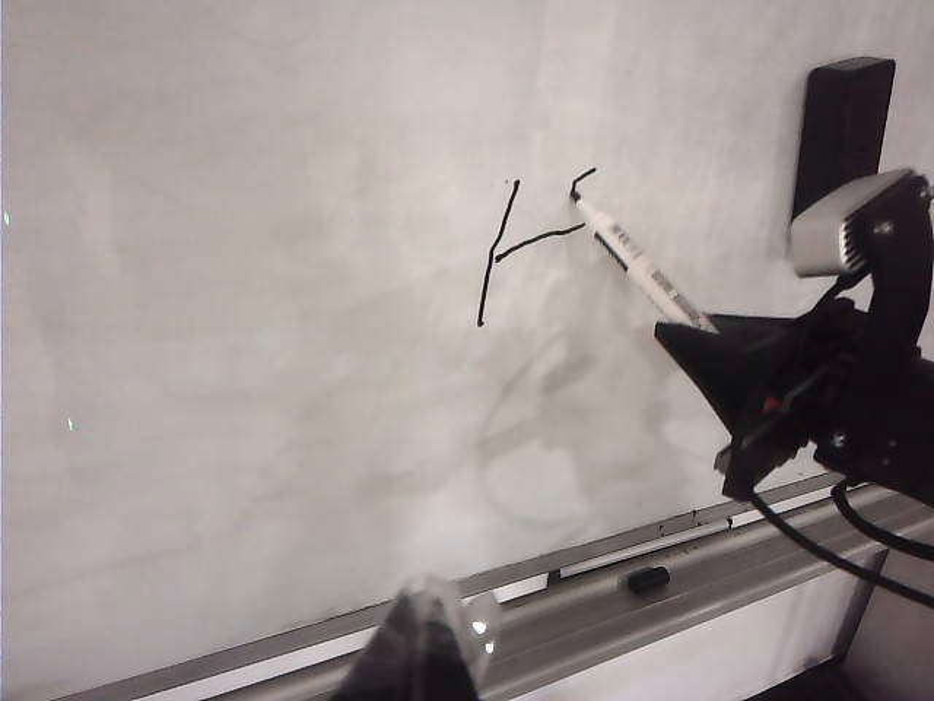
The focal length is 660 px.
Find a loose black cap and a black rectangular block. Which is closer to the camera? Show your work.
Loose black cap: at (650, 580), depth ≈ 54.5 cm
Black rectangular block: at (847, 123), depth ≈ 42.4 cm
Depths: 42.4 < 54.5
Closer: black rectangular block
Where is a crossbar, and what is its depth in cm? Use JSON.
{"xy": [540, 238], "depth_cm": 38.9}
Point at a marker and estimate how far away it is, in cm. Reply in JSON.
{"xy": [642, 269], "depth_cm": 37.0}
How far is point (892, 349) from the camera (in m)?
0.27
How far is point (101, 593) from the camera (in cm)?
36.2
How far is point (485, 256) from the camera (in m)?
0.38
